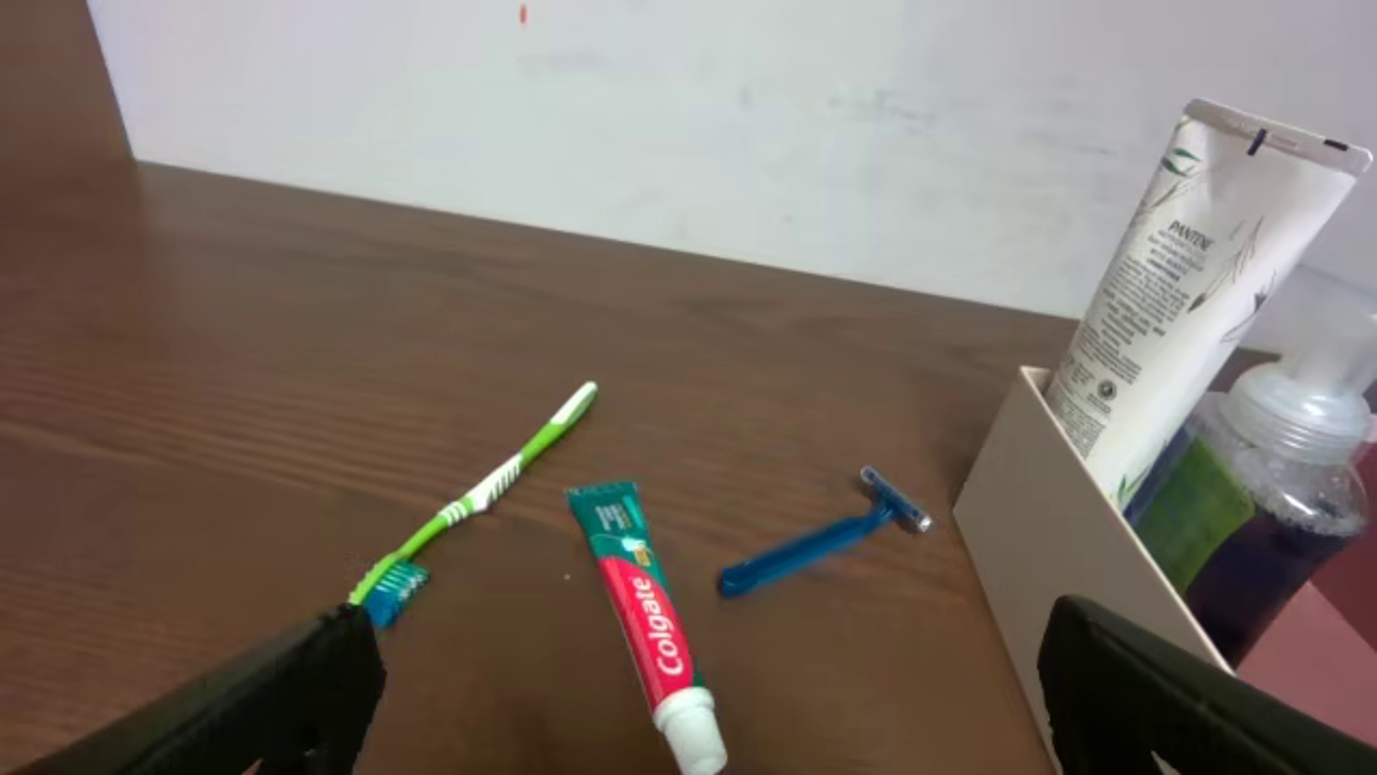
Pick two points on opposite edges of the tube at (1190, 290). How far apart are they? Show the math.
Physical size ≈ 5.4 cm
Edges: (1122, 242), (1245, 330)
Size in pixels = √((1245 - 1122)² + (330 - 242)²) = 151 px
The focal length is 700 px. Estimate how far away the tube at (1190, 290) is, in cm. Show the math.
Distance = focal length × physical size / size in pixels = 700 × 5.4 / 151 = 25.0 cm
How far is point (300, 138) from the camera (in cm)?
59.1
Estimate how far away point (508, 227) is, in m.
0.606
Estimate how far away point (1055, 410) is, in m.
0.299
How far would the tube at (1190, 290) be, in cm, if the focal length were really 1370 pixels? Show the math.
Distance = focal length × physical size / size in pixels = 1370 × 5.4 / 151 = 49.0 cm
